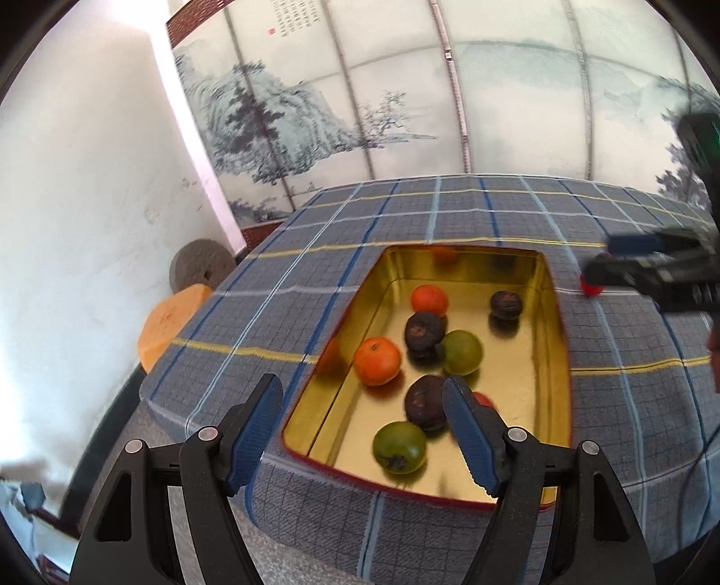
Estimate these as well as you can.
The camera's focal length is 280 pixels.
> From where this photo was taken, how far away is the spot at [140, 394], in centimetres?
29 centimeters
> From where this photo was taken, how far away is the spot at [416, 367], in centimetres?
23 centimeters
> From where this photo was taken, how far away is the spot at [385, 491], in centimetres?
12 centimeters
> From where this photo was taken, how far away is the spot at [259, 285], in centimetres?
41 centimeters
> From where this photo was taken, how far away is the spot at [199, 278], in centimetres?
142 centimeters
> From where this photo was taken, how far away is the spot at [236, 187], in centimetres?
147 centimeters
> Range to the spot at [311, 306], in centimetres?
34 centimeters
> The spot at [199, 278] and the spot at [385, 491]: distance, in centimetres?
164 centimeters
